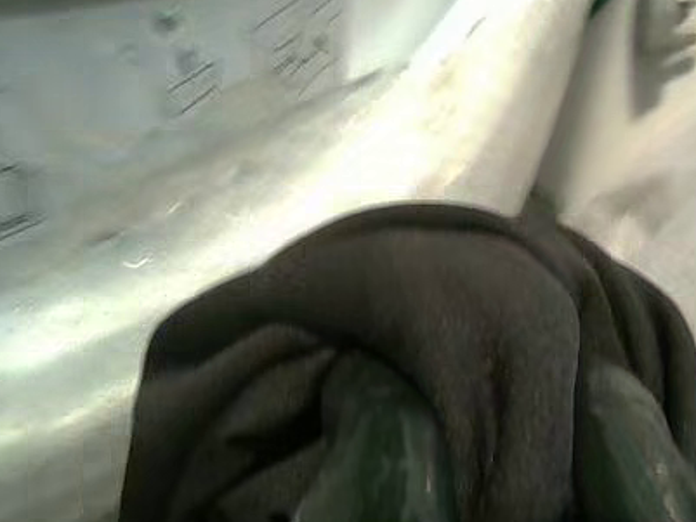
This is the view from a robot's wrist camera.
What is the distance between the camera and pixel (464,61)? A rough figure will do. Tell me briefly.
Maybe 26 centimetres.
Is pixel (669,488) or is pixel (196,66) the farther one from the camera? Answer in a sentence.
Pixel (196,66) is the more distant one.
How far from the camera would you say pixel (618,389) is? A rough figure will do. Answer in a sentence.
Pixel (618,389) sits about 8 centimetres away.
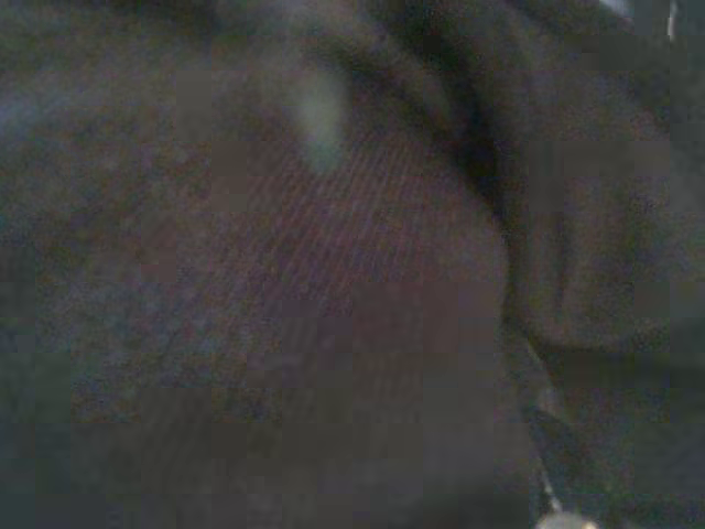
What is the distance between the camera and pixel (125,244)? A rough figure will do. Tell me briefly.
Maybe 6 centimetres.
How far from the camera would you say pixel (144,424) is? A rough figure will do. Answer in a sentence.
Pixel (144,424) sits about 6 centimetres away.
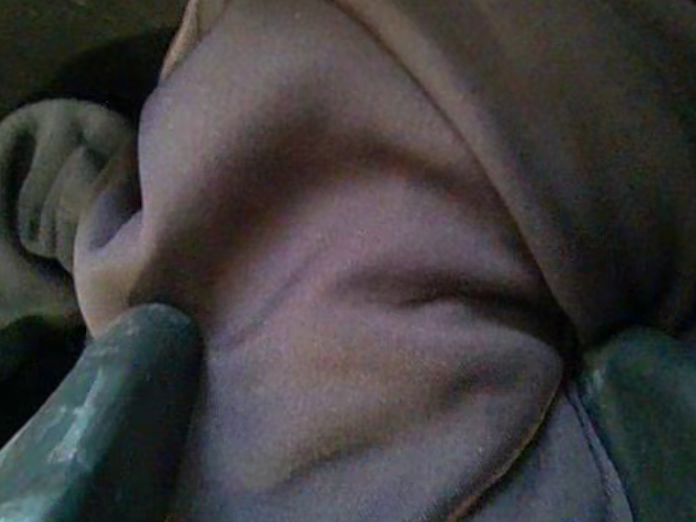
What is the distance between the camera and pixel (636,267)? A rough figure will do. Tell me briefly.
Maybe 9 centimetres.
How far from the camera would you say pixel (644,168) is? A rough figure will do. Answer in a sentence.
Pixel (644,168) sits about 8 centimetres away.
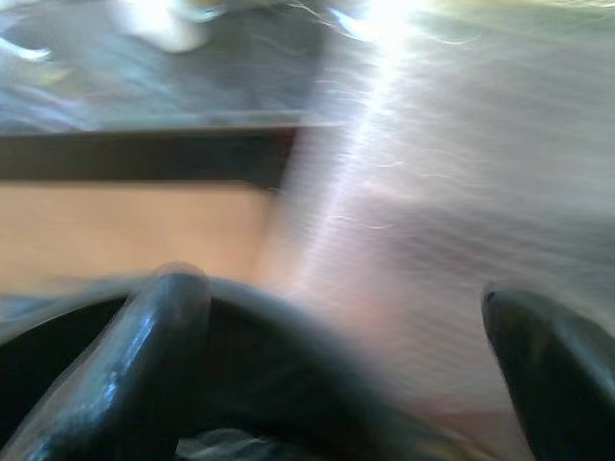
What is the distance between the camera and pixel (484,103)? A rough figure will do. Tell me briefly.
Maybe 14 centimetres.
How far from the camera would you say pixel (390,42) is? A rough figure will do. Answer in a sentence.
Pixel (390,42) sits about 14 centimetres away.
